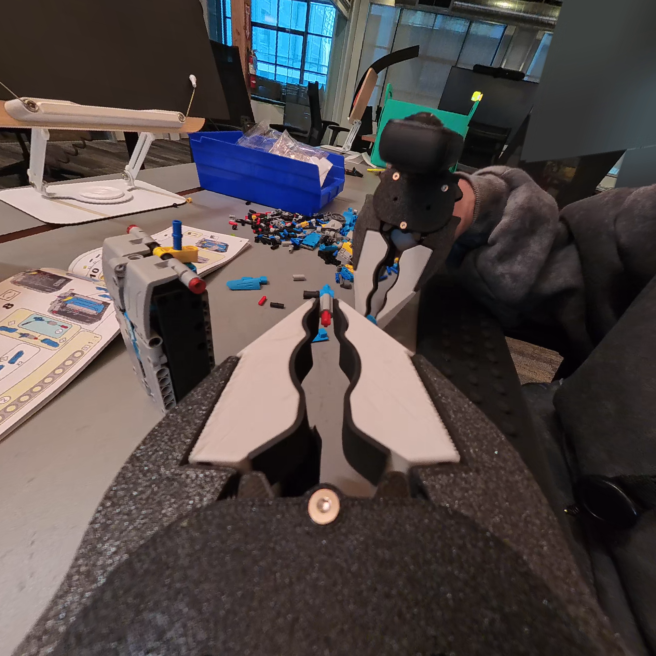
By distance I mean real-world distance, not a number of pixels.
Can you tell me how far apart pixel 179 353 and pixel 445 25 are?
7.556m

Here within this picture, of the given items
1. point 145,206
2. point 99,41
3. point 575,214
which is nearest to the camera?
point 575,214

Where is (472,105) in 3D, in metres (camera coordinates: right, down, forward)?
(2.267, -3.510, 4.333)

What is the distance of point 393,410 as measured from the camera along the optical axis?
0.075 m

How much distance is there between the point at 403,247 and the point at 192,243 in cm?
30.3

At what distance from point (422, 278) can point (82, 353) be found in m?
0.291

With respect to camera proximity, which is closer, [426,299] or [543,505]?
[543,505]

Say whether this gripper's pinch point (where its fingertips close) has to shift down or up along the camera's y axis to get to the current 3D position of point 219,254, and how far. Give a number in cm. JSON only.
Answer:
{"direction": "up", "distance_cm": 8.9}

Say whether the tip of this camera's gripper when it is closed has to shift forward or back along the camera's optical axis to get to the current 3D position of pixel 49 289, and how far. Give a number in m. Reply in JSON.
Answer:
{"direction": "forward", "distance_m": 0.098}

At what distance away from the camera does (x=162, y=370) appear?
0.166 meters

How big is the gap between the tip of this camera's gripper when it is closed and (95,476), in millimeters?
171

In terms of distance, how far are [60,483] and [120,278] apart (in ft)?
0.405

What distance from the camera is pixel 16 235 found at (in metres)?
0.343

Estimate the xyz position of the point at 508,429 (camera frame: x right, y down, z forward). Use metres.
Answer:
(0.141, 0.080, 0.216)

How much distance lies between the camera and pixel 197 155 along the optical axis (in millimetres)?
570

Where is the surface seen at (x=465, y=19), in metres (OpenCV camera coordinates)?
(2.408, -5.391, 4.807)

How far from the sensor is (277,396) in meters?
0.079

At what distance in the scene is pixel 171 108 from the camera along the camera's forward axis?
0.433 m

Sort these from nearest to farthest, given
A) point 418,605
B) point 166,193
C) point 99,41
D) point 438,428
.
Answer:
point 418,605 → point 438,428 → point 99,41 → point 166,193

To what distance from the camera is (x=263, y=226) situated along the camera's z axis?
0.494 metres

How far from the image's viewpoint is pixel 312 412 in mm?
221

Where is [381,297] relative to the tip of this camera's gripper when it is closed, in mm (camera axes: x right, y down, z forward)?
(77, -30, 243)

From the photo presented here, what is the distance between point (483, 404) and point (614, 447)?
0.090m

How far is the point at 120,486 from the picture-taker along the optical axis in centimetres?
5.8

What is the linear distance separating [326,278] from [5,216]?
1.463ft

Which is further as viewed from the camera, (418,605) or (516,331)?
(516,331)

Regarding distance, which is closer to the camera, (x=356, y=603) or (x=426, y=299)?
(x=356, y=603)
